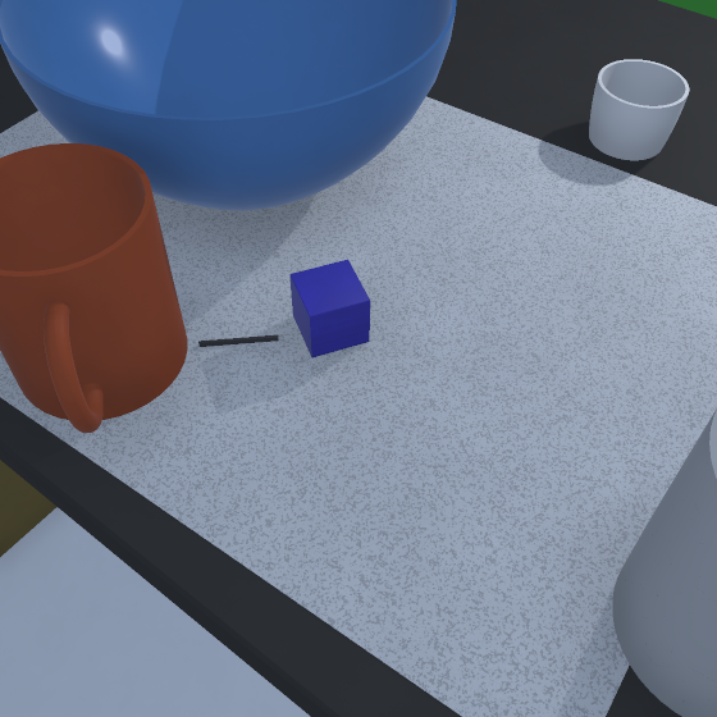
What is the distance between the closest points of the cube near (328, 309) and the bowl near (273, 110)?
roughly 45 millimeters
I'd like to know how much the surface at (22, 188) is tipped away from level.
roughly 90 deg
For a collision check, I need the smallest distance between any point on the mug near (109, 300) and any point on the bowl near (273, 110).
roughly 10 millimeters
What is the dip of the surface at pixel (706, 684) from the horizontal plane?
roughly 89 deg
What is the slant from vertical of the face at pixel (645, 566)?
roughly 0 deg
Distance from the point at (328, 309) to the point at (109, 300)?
roughly 111 millimeters
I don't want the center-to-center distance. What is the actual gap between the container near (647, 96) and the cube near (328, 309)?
roughly 224 millimeters
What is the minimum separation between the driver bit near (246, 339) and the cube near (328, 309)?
roughly 12 millimeters
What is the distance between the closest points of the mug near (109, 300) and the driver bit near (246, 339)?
roughly 6 millimeters
